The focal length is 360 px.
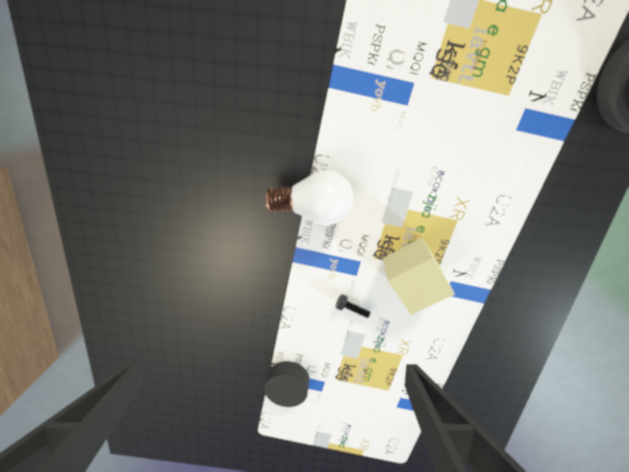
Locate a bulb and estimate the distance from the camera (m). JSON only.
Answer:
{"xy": [314, 198], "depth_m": 0.328}

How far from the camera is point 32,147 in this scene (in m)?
1.195

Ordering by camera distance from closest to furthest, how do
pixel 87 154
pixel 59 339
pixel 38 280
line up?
1. pixel 87 154
2. pixel 38 280
3. pixel 59 339

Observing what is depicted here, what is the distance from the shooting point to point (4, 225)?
4.064 feet

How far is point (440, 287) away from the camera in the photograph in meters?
0.359

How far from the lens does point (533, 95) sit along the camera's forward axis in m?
0.326

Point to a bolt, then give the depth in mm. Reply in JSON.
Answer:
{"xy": [351, 307], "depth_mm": 419}

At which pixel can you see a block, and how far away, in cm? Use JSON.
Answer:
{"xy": [417, 276], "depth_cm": 35.6}

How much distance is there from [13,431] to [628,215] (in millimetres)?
2851

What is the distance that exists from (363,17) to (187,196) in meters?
0.248

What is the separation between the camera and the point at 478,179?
1.185 feet

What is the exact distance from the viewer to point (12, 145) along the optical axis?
1.196 meters

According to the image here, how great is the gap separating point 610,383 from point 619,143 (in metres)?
1.565

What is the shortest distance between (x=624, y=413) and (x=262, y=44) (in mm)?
1997

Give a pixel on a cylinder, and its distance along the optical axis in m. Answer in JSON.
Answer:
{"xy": [287, 383], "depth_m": 0.461}

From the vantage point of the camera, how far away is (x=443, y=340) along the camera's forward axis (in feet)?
1.463

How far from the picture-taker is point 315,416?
51.7 centimetres

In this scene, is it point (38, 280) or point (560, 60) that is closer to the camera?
point (560, 60)

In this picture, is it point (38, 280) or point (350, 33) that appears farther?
point (38, 280)

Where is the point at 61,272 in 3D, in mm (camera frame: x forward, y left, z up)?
(1396, 994, -145)

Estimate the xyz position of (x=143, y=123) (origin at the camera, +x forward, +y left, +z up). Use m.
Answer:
(0.362, 0.174, 0.115)
